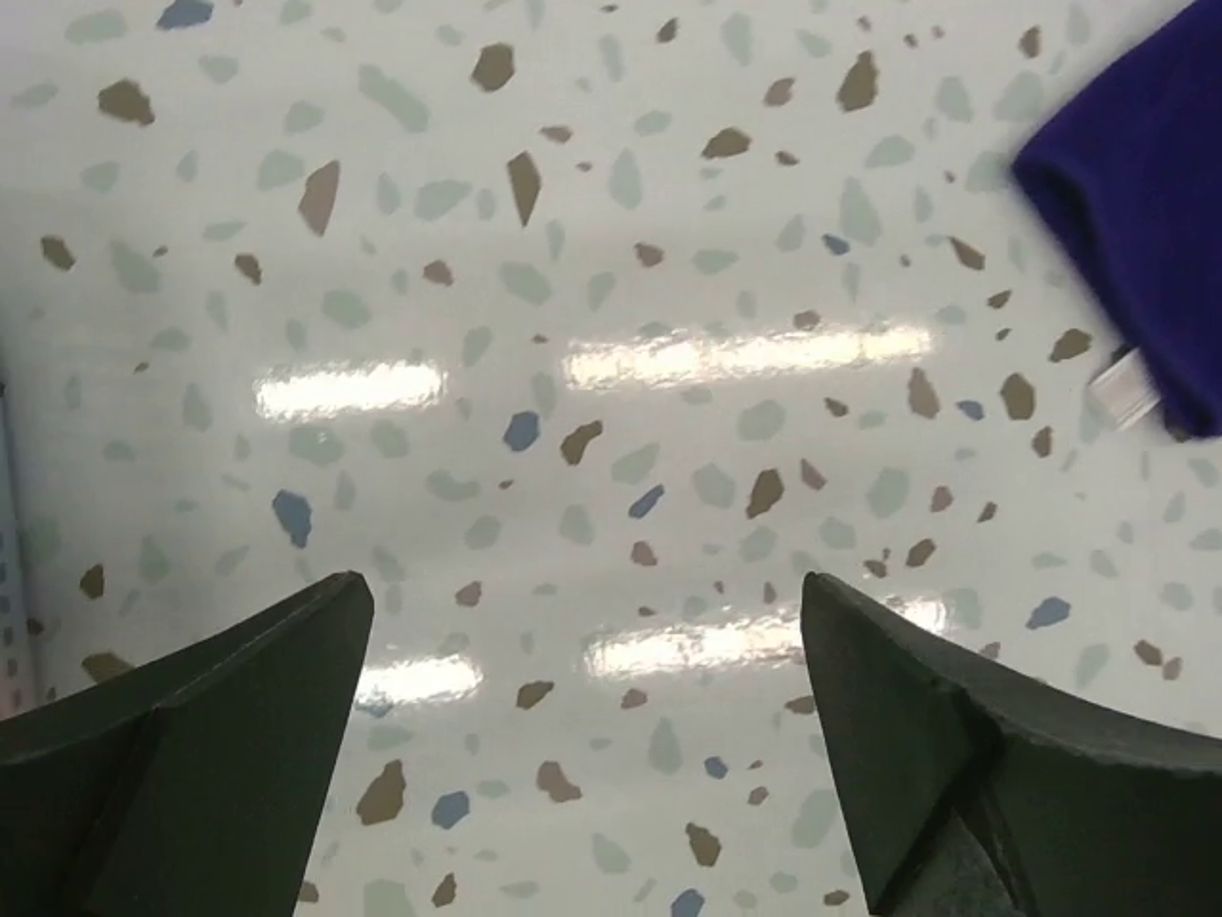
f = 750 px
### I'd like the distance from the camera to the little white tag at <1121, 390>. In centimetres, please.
Roughly 30.0 centimetres from the viewpoint.

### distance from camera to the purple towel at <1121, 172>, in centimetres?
Estimated at 29.3 centimetres.

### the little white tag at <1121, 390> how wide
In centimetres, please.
About 2.3 centimetres.

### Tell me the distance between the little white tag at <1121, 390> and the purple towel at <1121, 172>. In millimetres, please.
About 86 millimetres, straight-line.

